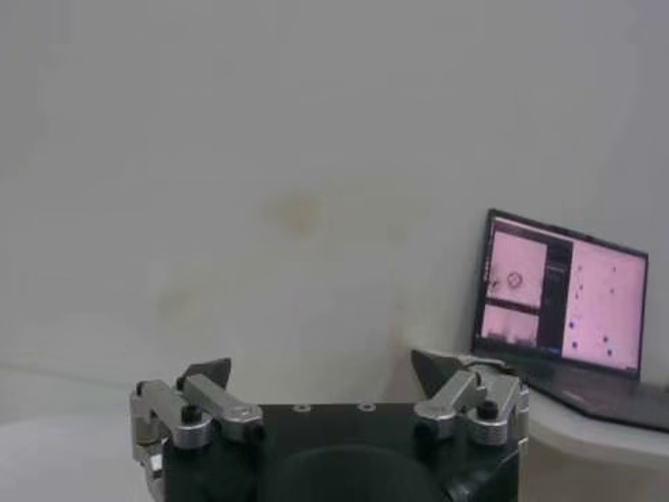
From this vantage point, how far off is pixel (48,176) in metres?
0.625 metres

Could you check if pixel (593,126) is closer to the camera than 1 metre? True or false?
True

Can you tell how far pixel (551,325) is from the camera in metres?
0.778 metres

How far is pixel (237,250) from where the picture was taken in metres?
0.687 metres

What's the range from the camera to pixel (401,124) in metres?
0.741 metres

